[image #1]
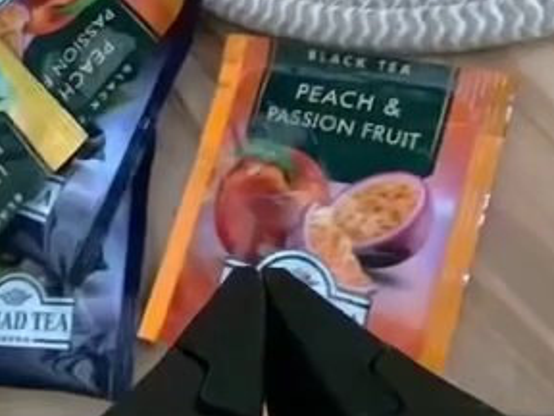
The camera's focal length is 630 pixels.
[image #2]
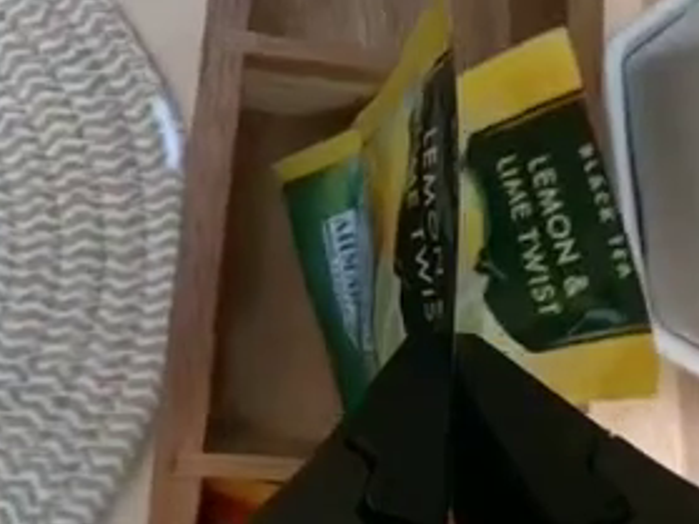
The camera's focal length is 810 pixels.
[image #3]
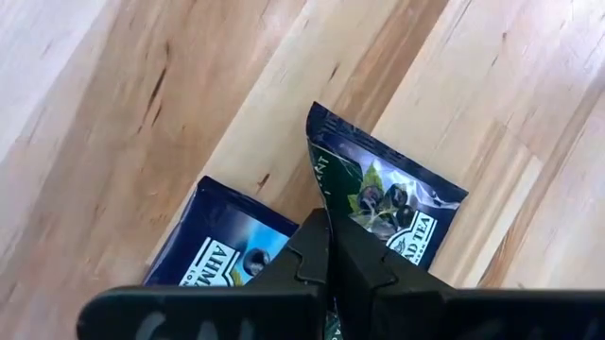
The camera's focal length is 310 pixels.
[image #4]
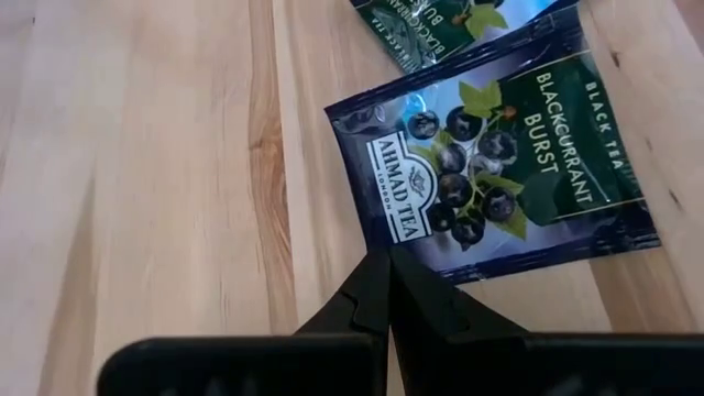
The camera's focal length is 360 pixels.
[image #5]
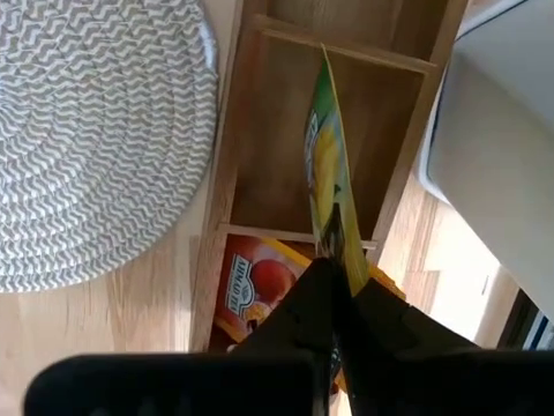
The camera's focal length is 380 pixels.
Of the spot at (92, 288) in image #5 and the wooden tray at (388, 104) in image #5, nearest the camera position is the wooden tray at (388, 104) in image #5.
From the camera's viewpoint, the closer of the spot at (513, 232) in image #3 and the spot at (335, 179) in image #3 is the spot at (335, 179) in image #3.
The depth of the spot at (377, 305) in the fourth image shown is 0.068 m.
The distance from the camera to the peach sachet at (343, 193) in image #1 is 0.137 m.
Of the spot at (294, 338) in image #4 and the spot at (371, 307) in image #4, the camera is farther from the spot at (371, 307) in image #4.
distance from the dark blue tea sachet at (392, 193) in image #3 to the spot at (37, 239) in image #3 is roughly 0.108 m
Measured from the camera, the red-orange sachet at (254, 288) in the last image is 0.171 m away.
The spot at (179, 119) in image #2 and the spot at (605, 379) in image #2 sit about 0.114 m from each other.
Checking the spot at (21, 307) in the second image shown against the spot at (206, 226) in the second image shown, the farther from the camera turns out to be the spot at (21, 307) in the second image shown.
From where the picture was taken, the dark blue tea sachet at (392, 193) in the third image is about 0.109 m away.
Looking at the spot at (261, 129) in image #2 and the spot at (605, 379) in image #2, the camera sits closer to the spot at (605, 379) in image #2.
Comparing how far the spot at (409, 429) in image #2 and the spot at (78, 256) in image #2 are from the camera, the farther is the spot at (78, 256) in image #2.
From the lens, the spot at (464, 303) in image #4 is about 0.069 m away.
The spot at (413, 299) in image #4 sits 0.074 m from the camera.
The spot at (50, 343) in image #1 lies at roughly 0.139 m from the camera.
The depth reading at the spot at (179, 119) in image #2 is 0.190 m.
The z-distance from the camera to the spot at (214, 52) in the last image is 0.163 m.
